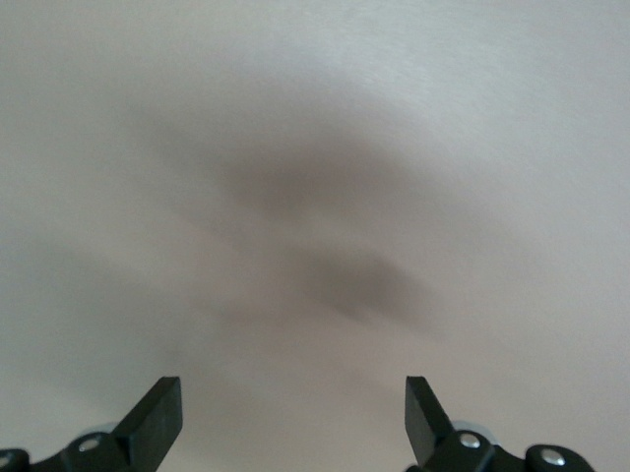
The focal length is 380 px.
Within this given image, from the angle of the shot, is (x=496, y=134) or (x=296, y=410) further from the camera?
(x=296, y=410)

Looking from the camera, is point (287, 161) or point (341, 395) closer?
point (287, 161)

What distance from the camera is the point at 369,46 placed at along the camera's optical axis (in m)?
0.187

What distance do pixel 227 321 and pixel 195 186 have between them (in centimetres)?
8.7

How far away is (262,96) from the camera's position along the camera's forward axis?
19.8cm

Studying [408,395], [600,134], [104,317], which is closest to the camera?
[408,395]

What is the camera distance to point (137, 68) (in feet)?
0.643

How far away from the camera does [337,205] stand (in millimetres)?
215

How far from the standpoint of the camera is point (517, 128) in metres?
0.197

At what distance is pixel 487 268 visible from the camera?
22.2 cm

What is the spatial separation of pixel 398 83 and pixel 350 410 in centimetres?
20.9

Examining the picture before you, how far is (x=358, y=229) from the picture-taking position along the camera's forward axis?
218 millimetres

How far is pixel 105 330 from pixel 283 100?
18.8 centimetres

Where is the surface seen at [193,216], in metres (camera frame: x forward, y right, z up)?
(0.221, -0.072, 0.014)

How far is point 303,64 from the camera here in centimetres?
19.1

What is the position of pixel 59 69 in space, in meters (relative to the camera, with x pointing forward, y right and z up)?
(0.197, -0.135, 0.089)

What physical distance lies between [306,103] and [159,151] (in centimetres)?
8.5

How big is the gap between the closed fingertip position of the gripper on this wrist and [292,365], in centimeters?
8.9

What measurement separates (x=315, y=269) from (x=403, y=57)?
123 millimetres

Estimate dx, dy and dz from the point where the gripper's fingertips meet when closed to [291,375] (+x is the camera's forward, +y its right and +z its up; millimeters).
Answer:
(89, -7, -28)

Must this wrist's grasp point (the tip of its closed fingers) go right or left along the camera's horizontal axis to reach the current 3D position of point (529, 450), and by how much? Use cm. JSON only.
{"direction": "right", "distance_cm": 6.5}

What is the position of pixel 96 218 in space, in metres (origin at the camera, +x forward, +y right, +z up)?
(0.225, -0.131, 0.013)

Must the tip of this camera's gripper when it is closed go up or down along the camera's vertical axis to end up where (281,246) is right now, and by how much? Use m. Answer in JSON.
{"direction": "up", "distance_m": 0.059}

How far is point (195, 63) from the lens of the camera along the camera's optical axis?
19.4 centimetres

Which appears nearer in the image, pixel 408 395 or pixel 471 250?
pixel 408 395

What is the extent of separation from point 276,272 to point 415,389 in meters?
0.116

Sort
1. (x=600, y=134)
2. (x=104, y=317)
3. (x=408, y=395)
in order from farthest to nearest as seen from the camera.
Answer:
(x=104, y=317), (x=600, y=134), (x=408, y=395)
